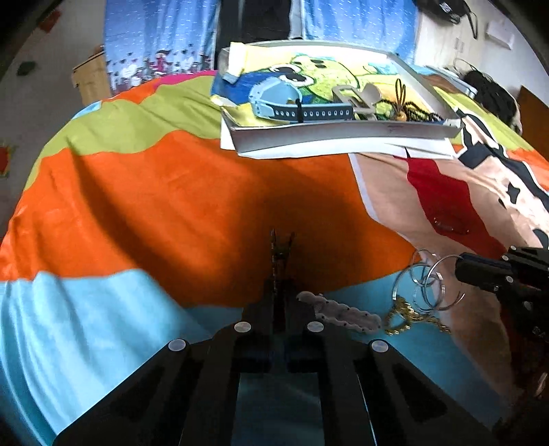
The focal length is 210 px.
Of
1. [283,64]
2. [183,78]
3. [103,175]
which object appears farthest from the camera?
[183,78]

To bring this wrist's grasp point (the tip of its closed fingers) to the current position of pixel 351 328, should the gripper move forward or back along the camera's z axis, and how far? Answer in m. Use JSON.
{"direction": "back", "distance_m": 0.026}

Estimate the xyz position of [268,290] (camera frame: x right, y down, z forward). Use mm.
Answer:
(-4, 31, 108)

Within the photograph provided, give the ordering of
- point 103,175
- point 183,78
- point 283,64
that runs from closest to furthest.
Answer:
point 103,175
point 283,64
point 183,78

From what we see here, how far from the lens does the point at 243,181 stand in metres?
0.166

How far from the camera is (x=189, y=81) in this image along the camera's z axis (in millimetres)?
290

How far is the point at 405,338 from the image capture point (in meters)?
0.112

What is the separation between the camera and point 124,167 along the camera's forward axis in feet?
0.610

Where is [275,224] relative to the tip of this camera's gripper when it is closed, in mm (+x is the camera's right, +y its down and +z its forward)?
(0, -40, 18)

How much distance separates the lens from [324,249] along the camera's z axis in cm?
13.8

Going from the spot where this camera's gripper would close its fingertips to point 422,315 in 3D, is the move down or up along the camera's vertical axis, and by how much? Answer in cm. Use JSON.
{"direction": "down", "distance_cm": 2.8}

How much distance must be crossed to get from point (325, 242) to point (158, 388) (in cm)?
12.7

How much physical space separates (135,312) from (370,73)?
0.455m

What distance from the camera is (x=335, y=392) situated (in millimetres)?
46

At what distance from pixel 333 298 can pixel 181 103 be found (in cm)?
33.5

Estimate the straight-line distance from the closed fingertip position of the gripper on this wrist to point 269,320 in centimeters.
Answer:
4.6

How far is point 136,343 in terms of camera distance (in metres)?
0.078

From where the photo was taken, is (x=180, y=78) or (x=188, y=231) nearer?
(x=188, y=231)

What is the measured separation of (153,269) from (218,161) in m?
0.108

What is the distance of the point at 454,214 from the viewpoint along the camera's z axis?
197 mm

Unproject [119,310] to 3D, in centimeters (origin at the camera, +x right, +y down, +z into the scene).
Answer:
(-8.5, 4.3, 8.6)

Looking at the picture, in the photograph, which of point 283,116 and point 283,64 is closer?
point 283,116

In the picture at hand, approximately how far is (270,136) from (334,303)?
15.5 cm

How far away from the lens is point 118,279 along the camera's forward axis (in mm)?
93

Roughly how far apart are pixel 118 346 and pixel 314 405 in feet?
0.339

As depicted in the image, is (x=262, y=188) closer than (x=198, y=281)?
No

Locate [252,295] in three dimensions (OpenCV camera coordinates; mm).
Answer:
(-15, 40, 126)
